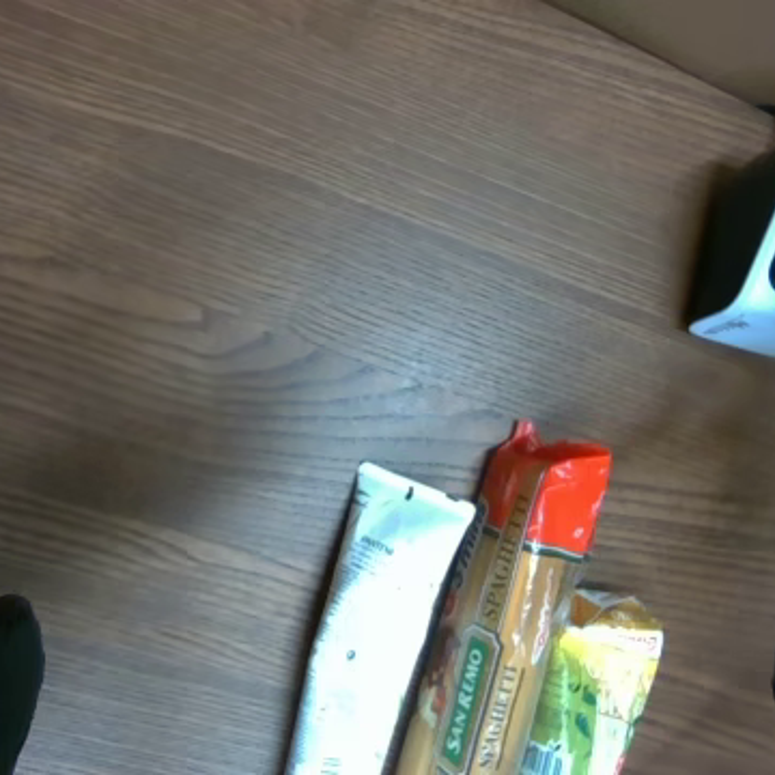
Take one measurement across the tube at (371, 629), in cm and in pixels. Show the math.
Real size: about 5.7 cm
Edge pixels: (324, 617), (422, 642)
Size in the image = sqrt((422 - 324)^2 + (642 - 617)^2) = 101 px
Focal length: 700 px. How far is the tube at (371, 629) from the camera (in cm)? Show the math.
Depth = focal length * real size / size in the image = 700 * 5.7 / 101 = 39.5 cm
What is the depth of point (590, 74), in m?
0.445
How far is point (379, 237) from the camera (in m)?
0.414
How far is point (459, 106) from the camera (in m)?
0.425
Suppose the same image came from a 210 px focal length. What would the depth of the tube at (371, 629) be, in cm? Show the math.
Depth = focal length * real size / size in the image = 210 * 5.7 / 101 = 11.9 cm
